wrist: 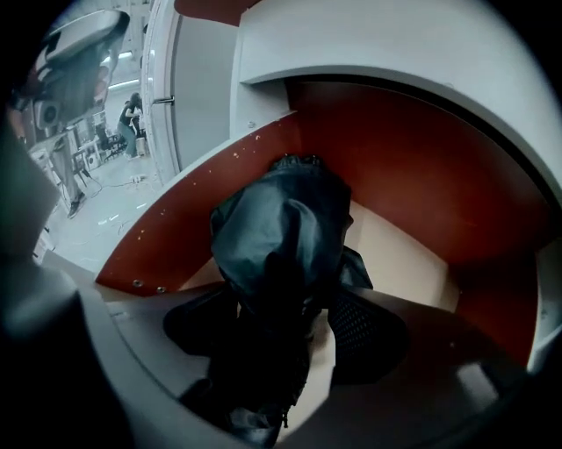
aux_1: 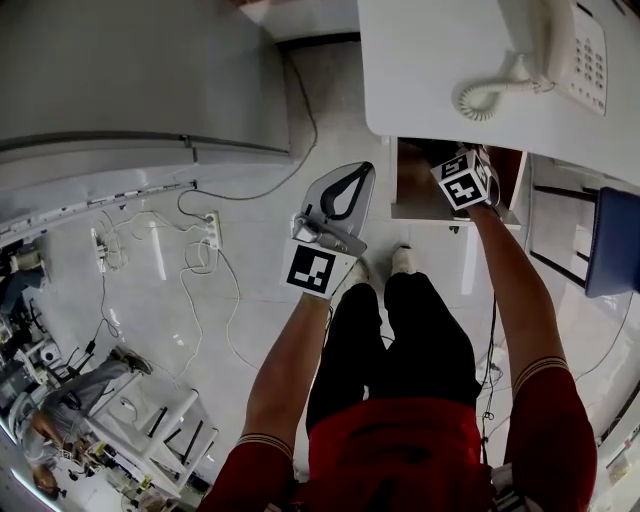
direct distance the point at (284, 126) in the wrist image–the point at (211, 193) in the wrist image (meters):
0.11
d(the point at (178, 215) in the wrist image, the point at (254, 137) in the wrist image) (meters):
0.11
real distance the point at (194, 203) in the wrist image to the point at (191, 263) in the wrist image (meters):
0.08
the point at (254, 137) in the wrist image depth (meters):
0.12
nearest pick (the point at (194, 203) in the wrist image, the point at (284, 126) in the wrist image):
point at (194, 203) in the wrist image
